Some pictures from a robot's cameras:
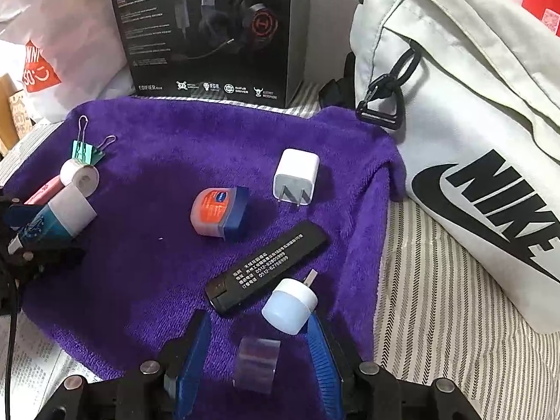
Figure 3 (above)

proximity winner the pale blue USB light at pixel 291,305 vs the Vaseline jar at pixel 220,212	The pale blue USB light
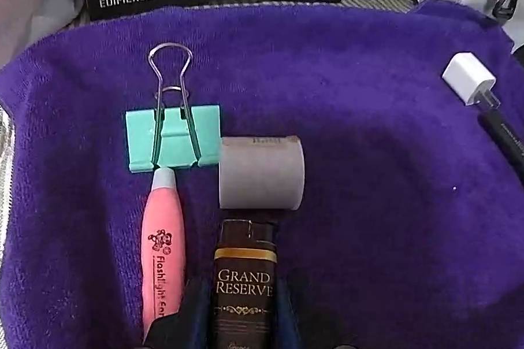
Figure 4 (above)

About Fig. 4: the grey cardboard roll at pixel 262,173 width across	0.032 m
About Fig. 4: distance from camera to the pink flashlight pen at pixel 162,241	0.127 m
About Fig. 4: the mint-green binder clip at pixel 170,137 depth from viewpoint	0.150 m
